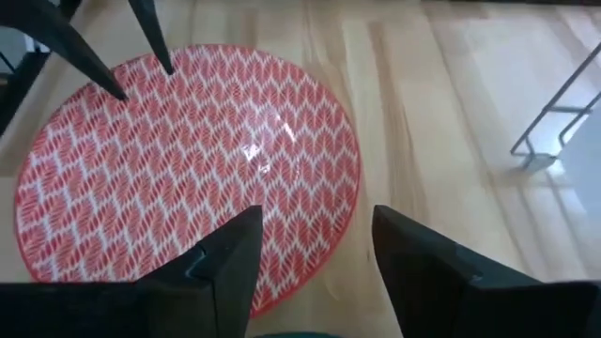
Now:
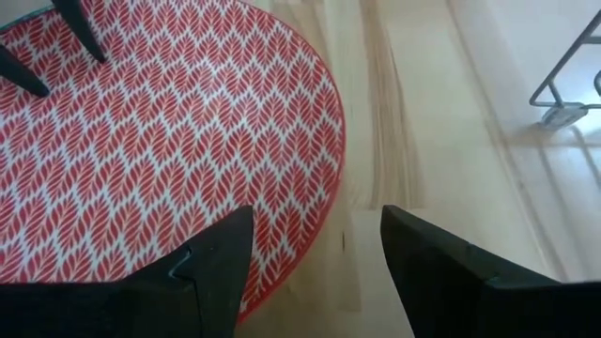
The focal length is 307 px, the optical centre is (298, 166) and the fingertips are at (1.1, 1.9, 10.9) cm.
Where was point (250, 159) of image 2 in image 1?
[289, 179]
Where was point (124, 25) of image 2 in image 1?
[185, 72]
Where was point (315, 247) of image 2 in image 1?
[345, 244]
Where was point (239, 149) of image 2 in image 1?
[281, 172]
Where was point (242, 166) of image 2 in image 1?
[284, 184]
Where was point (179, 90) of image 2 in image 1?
[231, 124]
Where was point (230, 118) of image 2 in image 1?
[272, 148]
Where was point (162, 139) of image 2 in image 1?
[223, 162]
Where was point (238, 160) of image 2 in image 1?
[280, 180]
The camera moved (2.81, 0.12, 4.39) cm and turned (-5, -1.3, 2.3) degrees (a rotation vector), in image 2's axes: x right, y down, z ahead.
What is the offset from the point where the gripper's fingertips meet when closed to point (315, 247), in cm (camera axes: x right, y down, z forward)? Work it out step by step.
Same point in image 1: (345, 244)
Lens distortion: small
With the camera's turn undone = (345, 244) rotated by (5, 1.3, -2.3) degrees = (354, 214)
Parallax in x = 354 - 315 = 39 px
Pixels from centre = 354 - 298 = 56 px
Depth = (focal length * move right - pixels from centre * move ahead) / parallax = (307 * 2.81 - 56 * 4.39) / 39 = (862.67 - 245.84) / 39 = 616.83 / 39 = 15.8 cm
Right of the camera = (x - centre x) * depth / focal length = (315 - 298) * 15.8 / 307 = 0.9 cm
Down from the camera = (y - centre y) * depth / focal length = (247 - 166) * 15.8 / 307 = 4.2 cm
Offset = (right, down, depth) - fingertips = (0.9, 4.2, 15.8) - (1.1, 1.9, 10.9) = (-0.2, 2.3, 4.9) cm
If I closed now, would that point be between the fingertips? no
